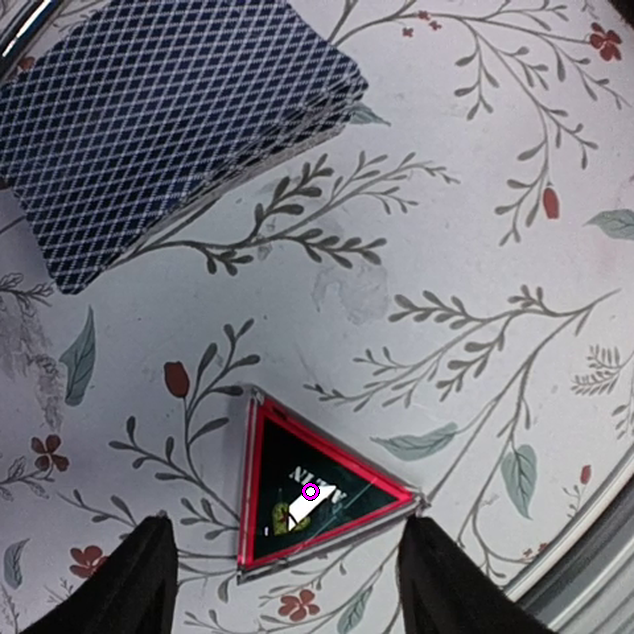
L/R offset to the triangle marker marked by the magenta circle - right by 0.3 inches
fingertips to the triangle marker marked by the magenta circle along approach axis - 1.3 inches
